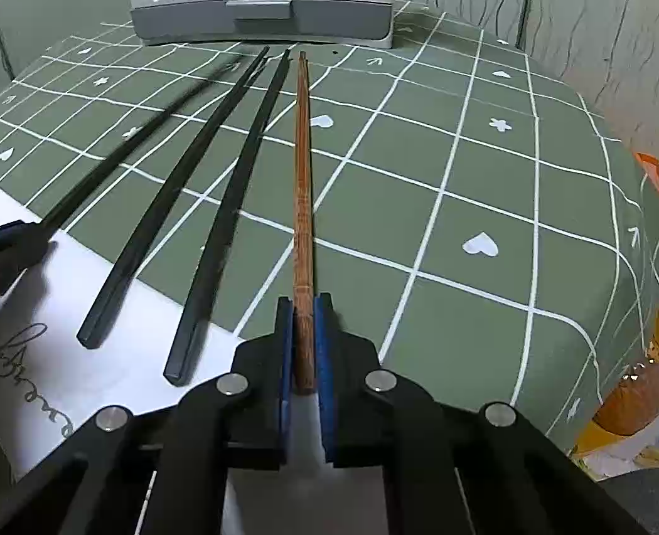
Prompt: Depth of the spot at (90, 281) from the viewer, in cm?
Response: 13.3

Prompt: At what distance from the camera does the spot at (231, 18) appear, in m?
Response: 0.263

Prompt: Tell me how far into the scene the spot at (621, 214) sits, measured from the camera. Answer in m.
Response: 0.166

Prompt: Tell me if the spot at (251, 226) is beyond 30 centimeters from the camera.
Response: No

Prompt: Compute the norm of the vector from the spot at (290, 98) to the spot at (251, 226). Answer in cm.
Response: 10.6

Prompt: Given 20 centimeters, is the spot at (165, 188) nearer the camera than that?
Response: Yes

